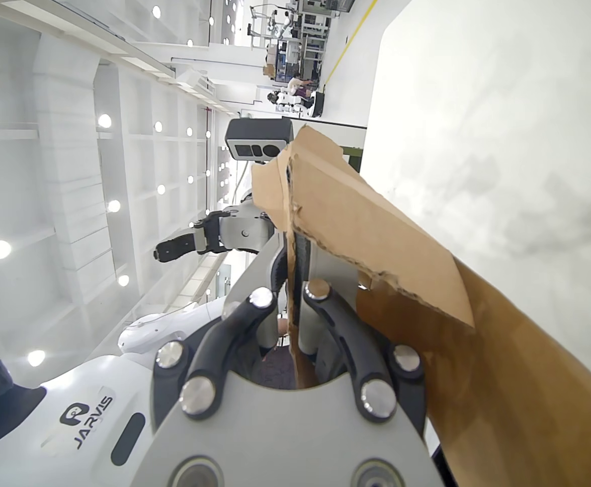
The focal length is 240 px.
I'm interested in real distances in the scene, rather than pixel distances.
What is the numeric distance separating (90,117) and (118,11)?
1.959 m

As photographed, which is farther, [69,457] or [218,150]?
[218,150]

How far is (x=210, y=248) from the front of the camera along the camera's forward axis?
26.6 centimetres

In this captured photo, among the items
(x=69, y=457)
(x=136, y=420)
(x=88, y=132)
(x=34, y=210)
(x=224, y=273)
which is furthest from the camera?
(x=224, y=273)

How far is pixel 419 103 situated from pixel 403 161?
3.74 inches

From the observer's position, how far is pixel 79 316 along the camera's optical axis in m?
3.970

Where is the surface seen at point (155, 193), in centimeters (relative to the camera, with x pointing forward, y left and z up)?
(577.6, 348.9, 123.3)

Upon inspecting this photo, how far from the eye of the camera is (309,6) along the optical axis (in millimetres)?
3626

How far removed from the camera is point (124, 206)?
493.4 centimetres

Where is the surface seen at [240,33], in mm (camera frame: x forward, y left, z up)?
(5743, 1476, 5485)

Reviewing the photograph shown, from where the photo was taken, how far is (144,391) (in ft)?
1.236

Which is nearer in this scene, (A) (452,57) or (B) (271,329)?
(B) (271,329)

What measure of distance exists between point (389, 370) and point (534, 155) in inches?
9.12

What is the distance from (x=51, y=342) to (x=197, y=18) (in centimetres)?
778.7

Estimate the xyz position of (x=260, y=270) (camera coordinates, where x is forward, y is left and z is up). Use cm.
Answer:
(10.5, 1.6, -1.2)

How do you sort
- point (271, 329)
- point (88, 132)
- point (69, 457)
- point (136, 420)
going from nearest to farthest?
point (271, 329) → point (69, 457) → point (136, 420) → point (88, 132)

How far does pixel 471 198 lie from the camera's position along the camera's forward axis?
0.254 metres

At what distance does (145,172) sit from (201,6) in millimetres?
4687

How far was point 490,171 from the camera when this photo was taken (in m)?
0.226

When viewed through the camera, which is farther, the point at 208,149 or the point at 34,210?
the point at 208,149

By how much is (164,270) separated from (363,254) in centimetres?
700.7

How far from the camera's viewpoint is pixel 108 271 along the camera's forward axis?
4638mm

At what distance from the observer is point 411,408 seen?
61 mm
